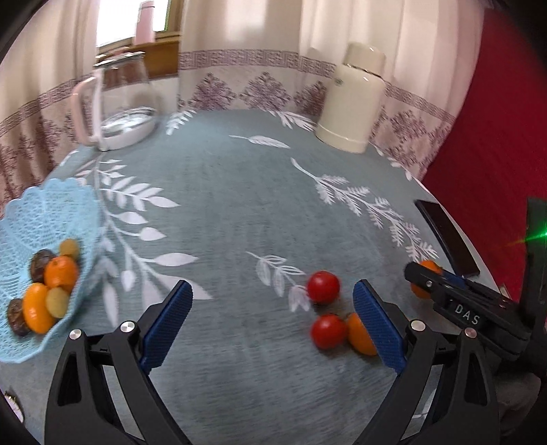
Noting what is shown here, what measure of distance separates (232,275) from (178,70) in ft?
1.715

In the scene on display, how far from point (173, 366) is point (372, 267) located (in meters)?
0.206

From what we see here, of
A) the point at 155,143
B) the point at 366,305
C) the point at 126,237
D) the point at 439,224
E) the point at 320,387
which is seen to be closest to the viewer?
the point at 366,305

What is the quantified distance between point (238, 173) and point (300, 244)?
138 mm

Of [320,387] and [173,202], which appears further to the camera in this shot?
[173,202]

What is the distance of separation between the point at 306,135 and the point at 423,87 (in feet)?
2.049

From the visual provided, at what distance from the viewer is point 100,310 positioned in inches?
4.88

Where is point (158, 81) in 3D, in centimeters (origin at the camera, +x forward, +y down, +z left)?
(43.8, -40.5, 32.6)

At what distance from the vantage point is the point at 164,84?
1.474ft

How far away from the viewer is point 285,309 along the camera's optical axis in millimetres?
162

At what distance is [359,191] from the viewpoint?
0.994 feet

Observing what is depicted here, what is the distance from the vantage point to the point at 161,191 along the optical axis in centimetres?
24.0

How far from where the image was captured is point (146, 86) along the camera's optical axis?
31.3cm

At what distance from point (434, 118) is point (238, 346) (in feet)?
3.582

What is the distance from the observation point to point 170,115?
17.07 inches

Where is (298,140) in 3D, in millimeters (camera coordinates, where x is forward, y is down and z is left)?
(404, -167, -52)

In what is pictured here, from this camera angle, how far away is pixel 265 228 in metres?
0.223

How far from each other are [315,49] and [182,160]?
1.738ft

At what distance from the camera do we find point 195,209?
227 millimetres

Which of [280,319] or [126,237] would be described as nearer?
[280,319]

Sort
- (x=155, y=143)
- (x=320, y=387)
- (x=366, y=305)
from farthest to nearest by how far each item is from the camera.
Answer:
(x=155, y=143)
(x=320, y=387)
(x=366, y=305)

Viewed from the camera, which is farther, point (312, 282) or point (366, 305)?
point (312, 282)

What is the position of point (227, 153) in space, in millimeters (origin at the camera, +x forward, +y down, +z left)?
(321, -111, 73)
